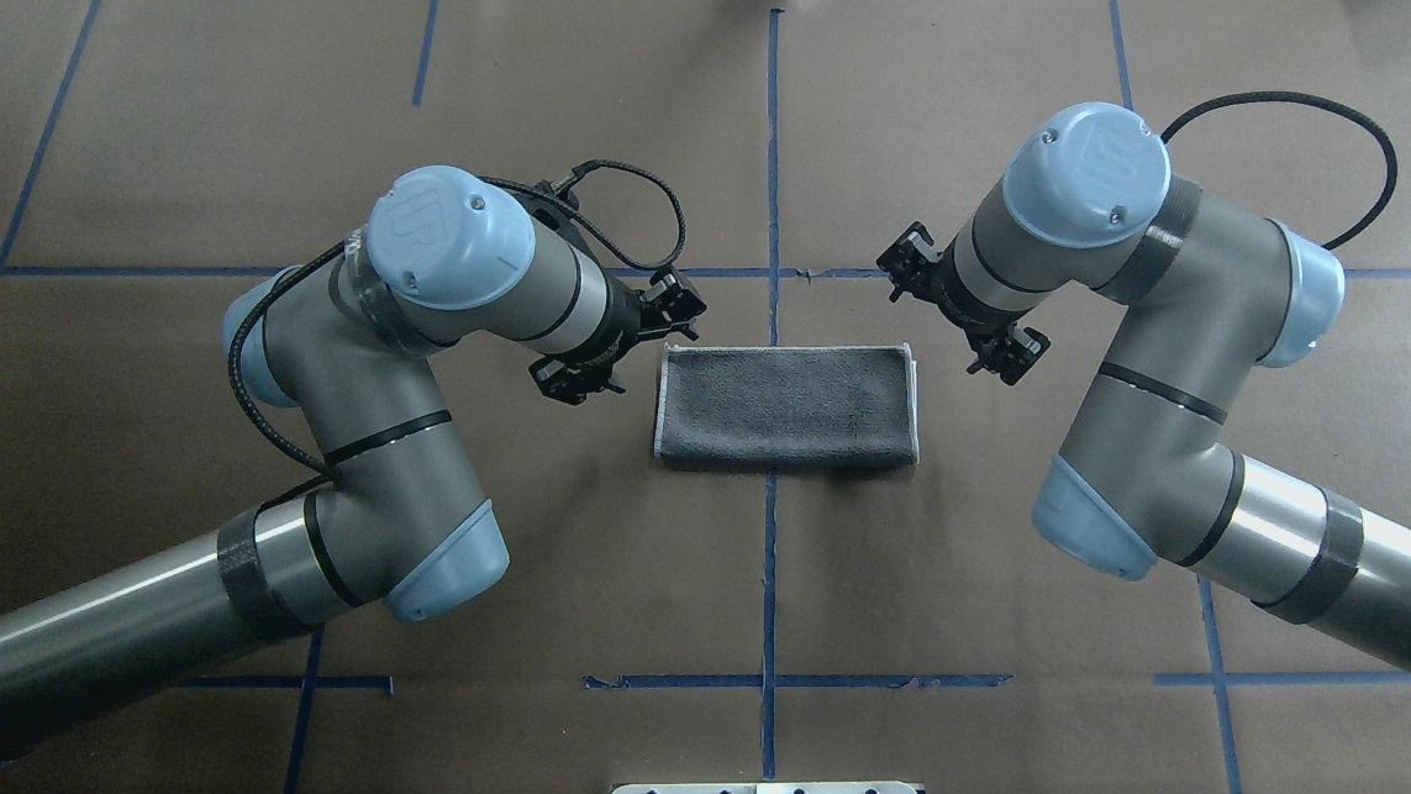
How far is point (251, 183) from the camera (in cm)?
93.0
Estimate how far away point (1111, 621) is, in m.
0.777
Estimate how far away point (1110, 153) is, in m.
0.447
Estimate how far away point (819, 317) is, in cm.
88.2
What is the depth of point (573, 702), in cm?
75.2
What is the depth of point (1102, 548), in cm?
48.4
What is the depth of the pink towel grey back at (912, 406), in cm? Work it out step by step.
True size ≈ 11.8 cm
Edges: (904, 347), (919, 464)
Apparent size = √((919 - 904)² + (464 - 347)²) = 118 px
Focal length ≈ 860 px
Depth = focal length × true size / apparent size = 860 × 11.8 / 118 = 86.0 cm
